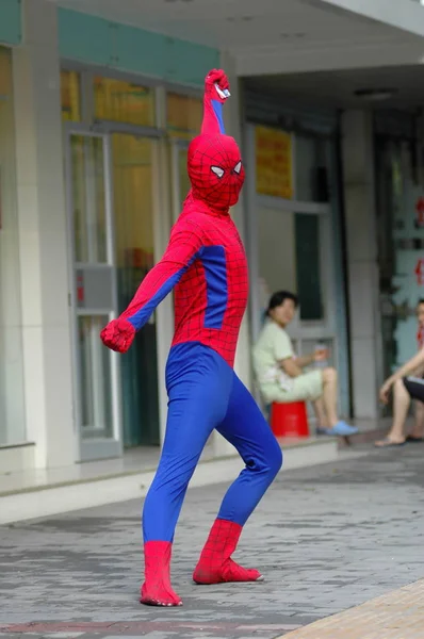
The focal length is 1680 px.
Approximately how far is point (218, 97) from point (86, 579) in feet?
7.72

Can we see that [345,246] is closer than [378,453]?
No

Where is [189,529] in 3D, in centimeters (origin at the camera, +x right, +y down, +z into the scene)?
(-14, 125, 995)

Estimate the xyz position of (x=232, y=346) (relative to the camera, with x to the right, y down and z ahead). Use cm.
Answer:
(9, 12, 741)

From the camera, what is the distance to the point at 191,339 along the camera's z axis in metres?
7.28

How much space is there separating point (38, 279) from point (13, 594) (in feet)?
17.5

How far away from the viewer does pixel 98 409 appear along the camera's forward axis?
13820 mm

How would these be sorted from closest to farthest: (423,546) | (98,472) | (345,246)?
(423,546) < (98,472) < (345,246)

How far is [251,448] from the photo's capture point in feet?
24.8

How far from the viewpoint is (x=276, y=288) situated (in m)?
18.4

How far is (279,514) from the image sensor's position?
1065cm

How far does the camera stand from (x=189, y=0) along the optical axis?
13.2 m

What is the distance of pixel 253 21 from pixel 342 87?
12.3 feet

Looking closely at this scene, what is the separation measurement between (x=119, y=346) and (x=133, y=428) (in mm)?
8345

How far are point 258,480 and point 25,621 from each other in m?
1.37

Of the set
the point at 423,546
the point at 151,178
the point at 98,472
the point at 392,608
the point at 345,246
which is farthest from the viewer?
the point at 345,246

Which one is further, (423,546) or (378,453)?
(378,453)

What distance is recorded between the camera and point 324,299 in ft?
64.1

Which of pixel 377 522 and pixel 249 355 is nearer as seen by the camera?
pixel 377 522

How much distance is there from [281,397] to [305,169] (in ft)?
14.0

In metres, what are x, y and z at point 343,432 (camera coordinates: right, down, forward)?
(1.24, 1.07, 15.84)

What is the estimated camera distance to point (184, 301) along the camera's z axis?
733cm

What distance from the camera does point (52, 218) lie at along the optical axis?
1280cm
